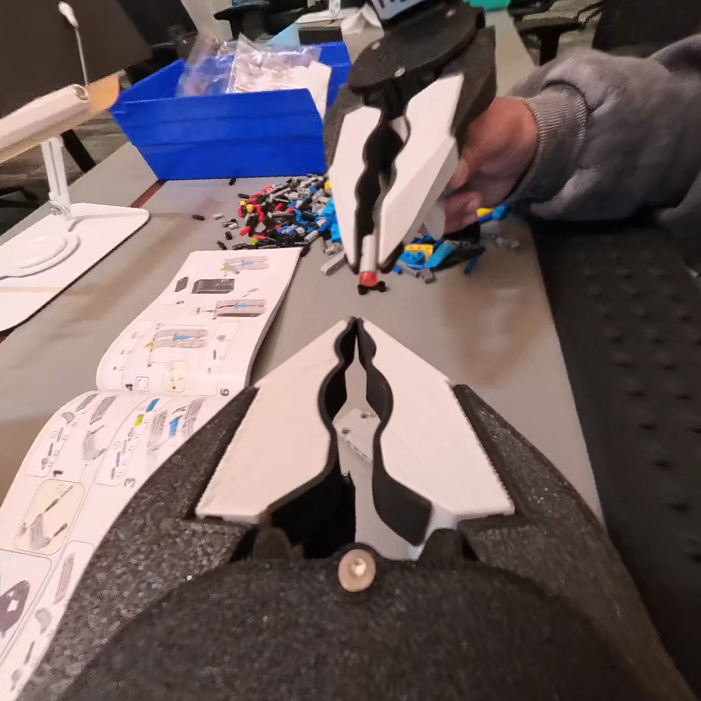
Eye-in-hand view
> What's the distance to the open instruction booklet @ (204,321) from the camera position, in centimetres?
29.7 centimetres
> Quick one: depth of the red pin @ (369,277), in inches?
5.7 inches
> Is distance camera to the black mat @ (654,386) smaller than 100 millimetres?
No
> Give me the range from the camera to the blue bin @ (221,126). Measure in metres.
0.435 metres
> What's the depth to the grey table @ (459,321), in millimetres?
273 millimetres
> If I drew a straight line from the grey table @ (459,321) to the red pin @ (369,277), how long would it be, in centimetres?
15.3 centimetres
